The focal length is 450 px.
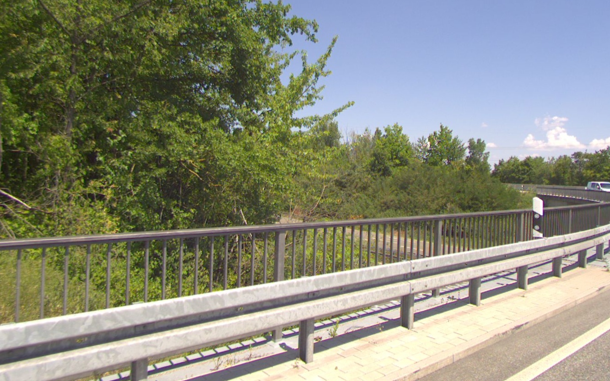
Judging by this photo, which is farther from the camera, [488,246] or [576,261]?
[576,261]

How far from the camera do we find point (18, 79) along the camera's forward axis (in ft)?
31.1

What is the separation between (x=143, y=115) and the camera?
29.9 feet

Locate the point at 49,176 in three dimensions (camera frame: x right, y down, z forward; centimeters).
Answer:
(-389, -21, 690)

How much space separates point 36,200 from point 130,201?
4.89 ft

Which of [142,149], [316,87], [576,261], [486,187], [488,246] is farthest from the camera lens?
[486,187]

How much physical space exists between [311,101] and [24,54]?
849 cm

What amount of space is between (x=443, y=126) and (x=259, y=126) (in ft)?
230

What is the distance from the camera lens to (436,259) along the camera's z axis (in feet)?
126

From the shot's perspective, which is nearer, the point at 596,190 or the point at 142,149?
the point at 142,149

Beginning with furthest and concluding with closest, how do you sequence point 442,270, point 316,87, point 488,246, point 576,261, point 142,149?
point 442,270
point 316,87
point 576,261
point 142,149
point 488,246

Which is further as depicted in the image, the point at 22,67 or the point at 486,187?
the point at 486,187

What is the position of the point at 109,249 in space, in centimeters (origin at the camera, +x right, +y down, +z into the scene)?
(-335, 97, 778)

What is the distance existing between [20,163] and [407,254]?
3556cm

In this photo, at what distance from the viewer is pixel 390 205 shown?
7188cm

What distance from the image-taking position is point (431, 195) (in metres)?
67.6

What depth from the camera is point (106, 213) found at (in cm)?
812

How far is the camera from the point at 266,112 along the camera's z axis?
1586 cm

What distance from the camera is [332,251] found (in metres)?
10.3

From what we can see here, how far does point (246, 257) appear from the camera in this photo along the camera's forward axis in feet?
39.5

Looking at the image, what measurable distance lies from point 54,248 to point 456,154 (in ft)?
256

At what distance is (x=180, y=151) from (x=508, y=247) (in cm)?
549

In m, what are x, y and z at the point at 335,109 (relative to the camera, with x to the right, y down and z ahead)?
(0.93, -2.41, 13.96)
